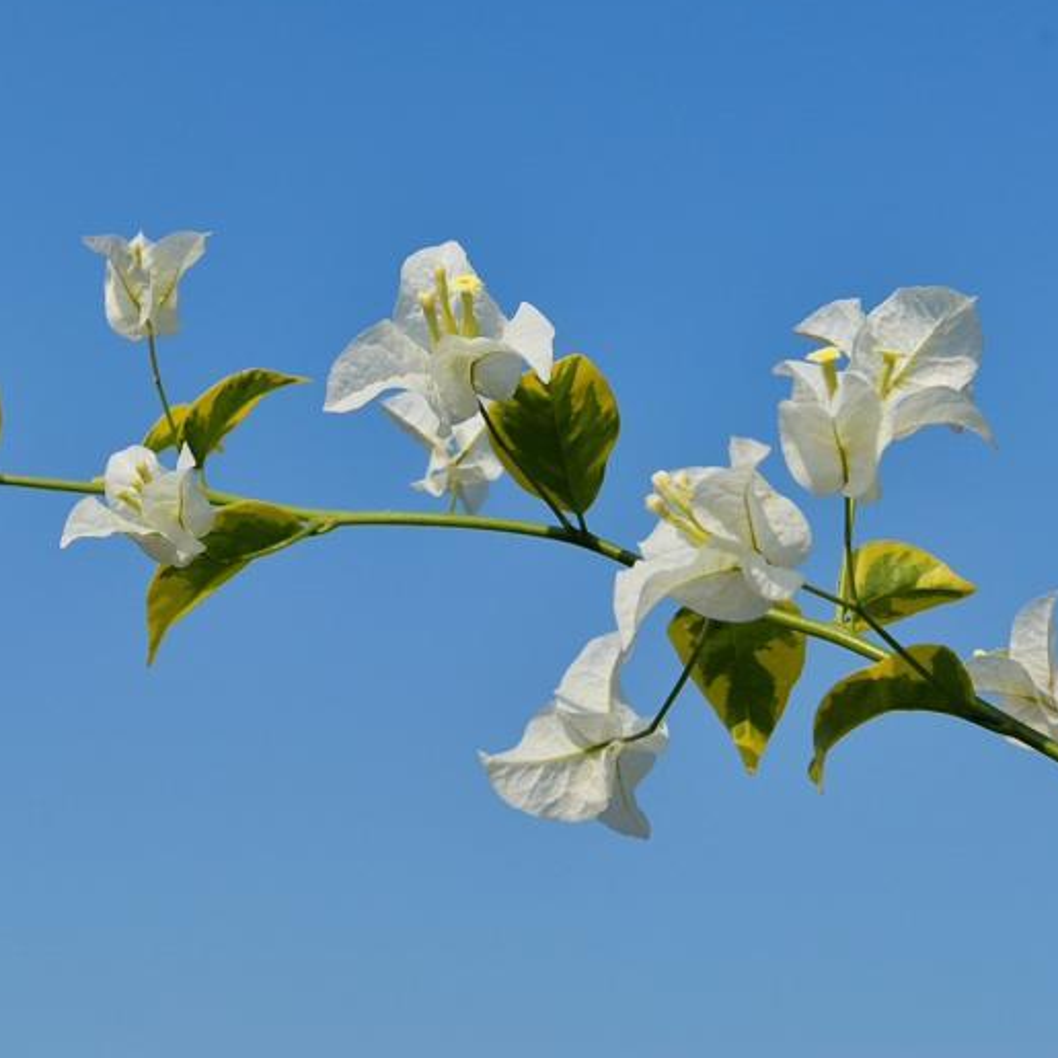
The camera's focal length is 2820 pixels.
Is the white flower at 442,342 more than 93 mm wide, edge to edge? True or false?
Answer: False.
